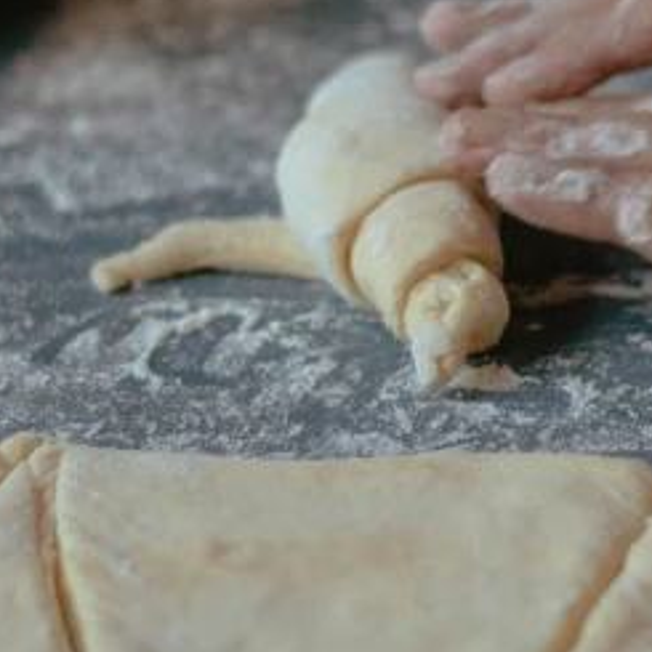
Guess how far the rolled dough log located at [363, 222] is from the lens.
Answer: 85.5 cm
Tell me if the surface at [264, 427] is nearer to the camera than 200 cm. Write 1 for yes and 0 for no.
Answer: 1
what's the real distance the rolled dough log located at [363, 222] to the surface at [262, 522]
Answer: 10.9 cm
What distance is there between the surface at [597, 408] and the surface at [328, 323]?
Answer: 8.0 cm
